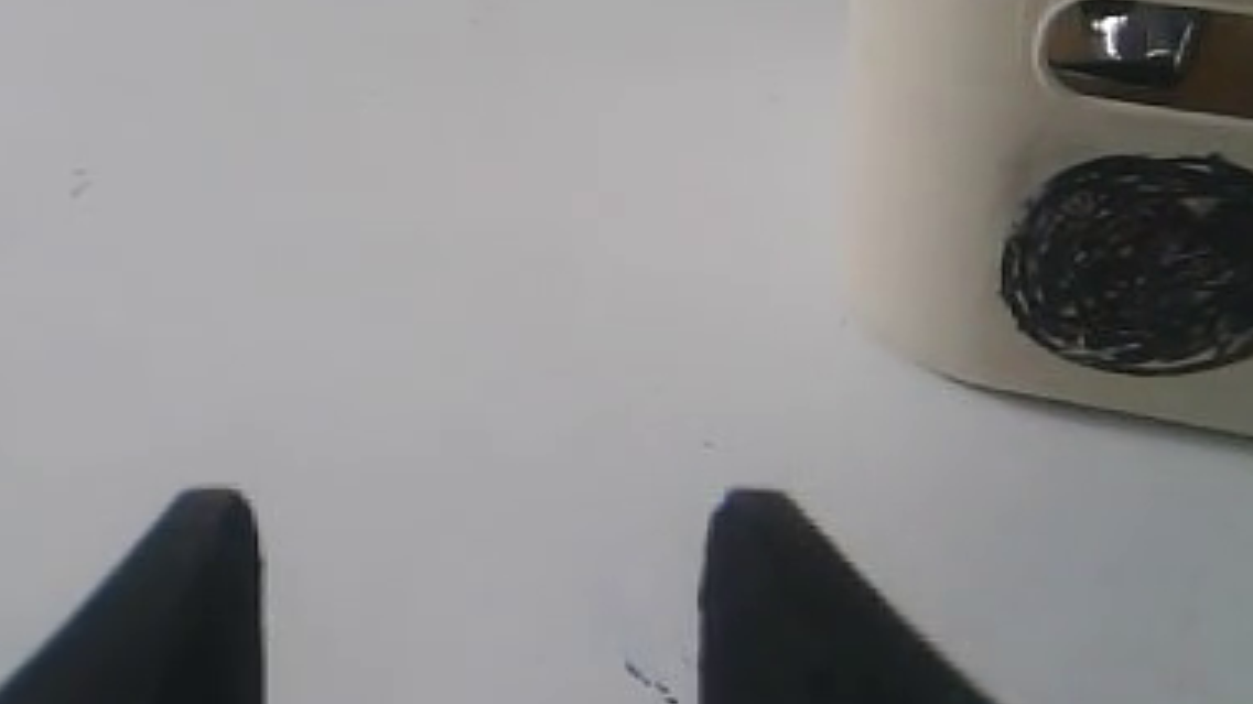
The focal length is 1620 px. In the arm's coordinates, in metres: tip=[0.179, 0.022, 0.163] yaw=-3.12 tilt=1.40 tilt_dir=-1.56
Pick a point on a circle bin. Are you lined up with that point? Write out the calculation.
Circle bin: at (963, 216)
Going straight down, the gripper lands: below the picture
Offset right in the picture ≈ 0.124 m
Offset up in the picture ≈ 0.245 m
Picture right, in the arm's axes = (cos(yaw), sin(yaw)) = (cos(-3.12), sin(-3.12)) = (-1.000, -0.022)
Picture up, in the arm's axes = (-sin(yaw), cos(yaw)) = (0.022, -1.000)
Move = offset right × picture right + offset up × picture up = 0.124 × (-1.000, -0.022) + 0.245 × (0.022, -1.000) = (-0.119, -0.248) m
Target = tip + move = (0.179, 0.022) + (-0.119, -0.248) = (0.060, -0.226) m
Length of the move = √((-0.119)² + (-0.248)²) = 0.275 m
Lined up (within 0.02 m)? 0.275 ≥ 0.02, so no
